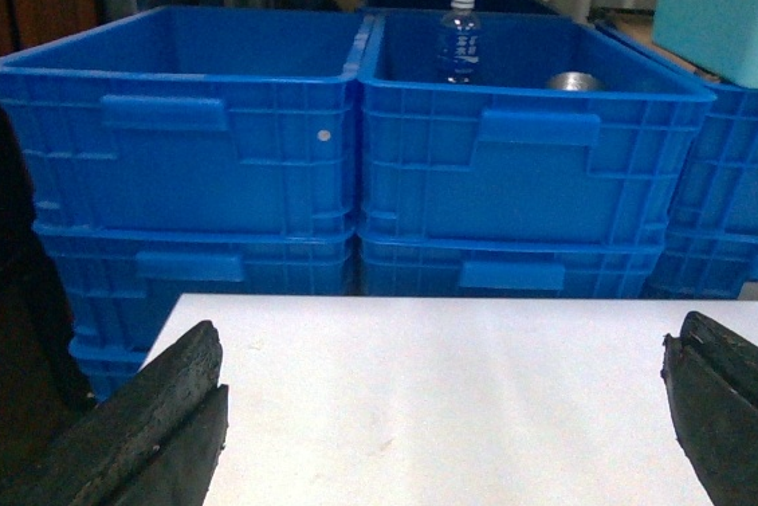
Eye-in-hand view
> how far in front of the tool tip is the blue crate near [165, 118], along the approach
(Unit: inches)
about 14.2 inches
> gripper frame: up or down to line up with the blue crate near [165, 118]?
down
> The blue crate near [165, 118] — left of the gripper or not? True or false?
true
